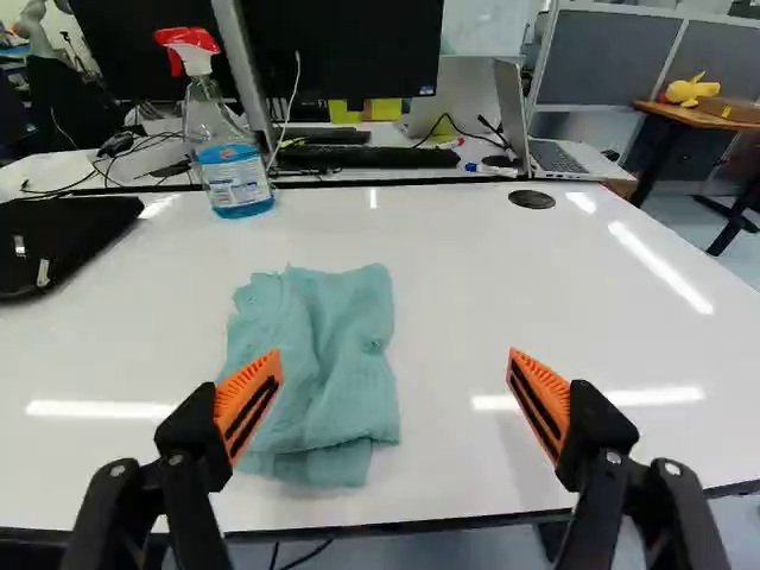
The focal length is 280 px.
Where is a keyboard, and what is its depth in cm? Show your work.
Pixel: (315, 157)
Endpoints: (278, 157), (458, 157)
Size in pixels = 458 - 278 = 180 px
Real size ≈ 43.7 cm
Depth = focal length * real size / size in pixels = 280 * 43.7 / 180 = 68.0 cm
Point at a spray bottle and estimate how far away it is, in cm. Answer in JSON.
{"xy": [228, 159], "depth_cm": 46.6}
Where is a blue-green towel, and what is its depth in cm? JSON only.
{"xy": [328, 321], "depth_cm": 29.7}
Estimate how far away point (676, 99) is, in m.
1.64
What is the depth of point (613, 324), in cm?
32.3
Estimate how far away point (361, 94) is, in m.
0.66
